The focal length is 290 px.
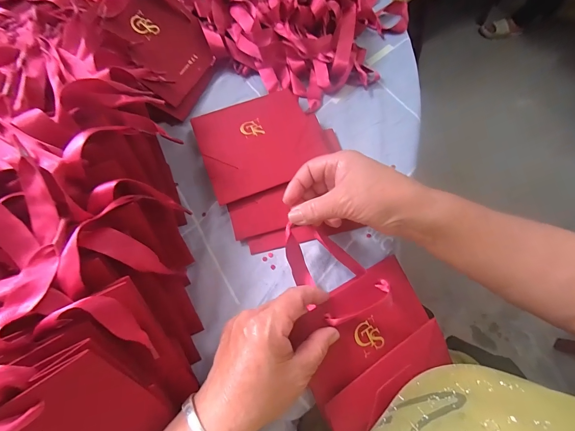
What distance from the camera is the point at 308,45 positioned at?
0.401m

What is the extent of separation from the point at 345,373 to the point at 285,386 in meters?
0.076

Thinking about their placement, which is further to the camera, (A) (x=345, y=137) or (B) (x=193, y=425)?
(A) (x=345, y=137)

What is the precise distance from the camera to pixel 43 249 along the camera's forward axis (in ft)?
0.673

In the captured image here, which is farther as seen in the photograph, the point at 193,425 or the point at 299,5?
the point at 299,5

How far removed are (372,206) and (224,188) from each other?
162 millimetres

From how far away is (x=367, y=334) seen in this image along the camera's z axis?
10.68 inches

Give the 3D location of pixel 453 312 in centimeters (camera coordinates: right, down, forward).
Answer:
(64.1, 37.3, 110.9)

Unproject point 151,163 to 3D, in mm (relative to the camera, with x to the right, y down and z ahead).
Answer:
(-133, -51, 281)

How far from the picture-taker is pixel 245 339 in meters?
0.208

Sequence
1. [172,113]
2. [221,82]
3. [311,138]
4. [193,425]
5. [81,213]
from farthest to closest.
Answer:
[221,82]
[172,113]
[311,138]
[81,213]
[193,425]

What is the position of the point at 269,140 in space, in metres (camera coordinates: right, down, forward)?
(-0.022, -0.091, 0.352)

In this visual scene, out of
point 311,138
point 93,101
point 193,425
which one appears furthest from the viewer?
point 311,138

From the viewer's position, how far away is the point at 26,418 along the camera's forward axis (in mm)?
163

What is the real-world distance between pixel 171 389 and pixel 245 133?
0.276 meters

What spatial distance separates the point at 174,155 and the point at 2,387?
270 millimetres

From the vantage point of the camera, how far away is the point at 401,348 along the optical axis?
27.4cm

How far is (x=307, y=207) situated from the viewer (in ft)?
0.864

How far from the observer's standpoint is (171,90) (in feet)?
1.259

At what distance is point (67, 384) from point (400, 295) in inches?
10.73

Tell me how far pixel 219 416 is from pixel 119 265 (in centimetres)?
13.0

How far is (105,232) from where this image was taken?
8.46 inches

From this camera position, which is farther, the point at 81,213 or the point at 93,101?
the point at 93,101
